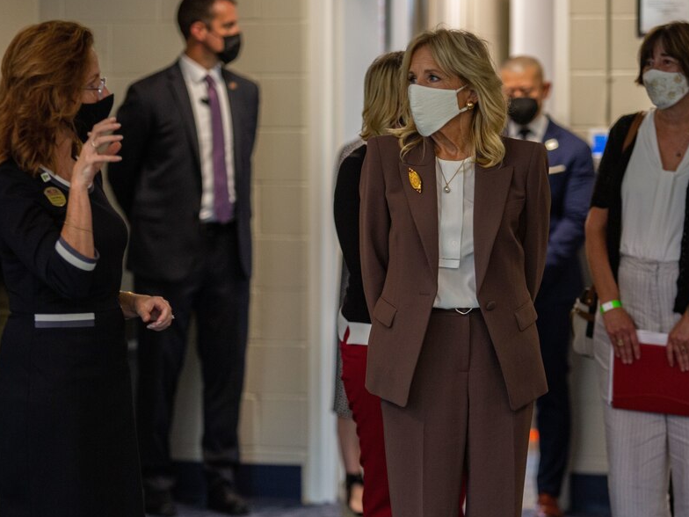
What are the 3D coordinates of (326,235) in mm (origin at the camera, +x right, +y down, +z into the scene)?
(-70, -91, 9436)

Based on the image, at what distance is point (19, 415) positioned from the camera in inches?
196

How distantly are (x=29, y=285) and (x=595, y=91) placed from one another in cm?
441

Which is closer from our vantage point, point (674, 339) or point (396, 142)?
point (396, 142)

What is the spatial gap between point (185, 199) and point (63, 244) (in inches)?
161

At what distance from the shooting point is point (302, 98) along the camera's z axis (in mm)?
9395

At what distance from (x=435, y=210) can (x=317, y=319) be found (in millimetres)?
4455

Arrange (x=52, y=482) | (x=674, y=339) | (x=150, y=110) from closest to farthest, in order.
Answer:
(x=52, y=482)
(x=674, y=339)
(x=150, y=110)

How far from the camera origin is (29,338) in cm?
498

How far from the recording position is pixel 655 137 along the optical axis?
6.33m

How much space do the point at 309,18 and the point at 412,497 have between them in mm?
4498

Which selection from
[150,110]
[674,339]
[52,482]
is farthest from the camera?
[150,110]

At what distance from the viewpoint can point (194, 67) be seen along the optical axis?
29.7 ft

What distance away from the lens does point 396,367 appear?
500 cm

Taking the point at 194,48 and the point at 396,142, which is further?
the point at 194,48

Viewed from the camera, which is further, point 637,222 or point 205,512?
point 205,512

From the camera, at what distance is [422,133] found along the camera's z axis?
5.11 meters

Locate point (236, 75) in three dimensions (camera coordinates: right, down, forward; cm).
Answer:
(-41, -69, 915)

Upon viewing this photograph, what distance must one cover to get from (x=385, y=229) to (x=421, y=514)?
613mm

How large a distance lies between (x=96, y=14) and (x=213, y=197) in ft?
3.68

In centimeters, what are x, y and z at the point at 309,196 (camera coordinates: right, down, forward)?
(-14, -24, 941)

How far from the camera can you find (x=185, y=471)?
9635 mm

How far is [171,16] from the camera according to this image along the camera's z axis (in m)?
9.56
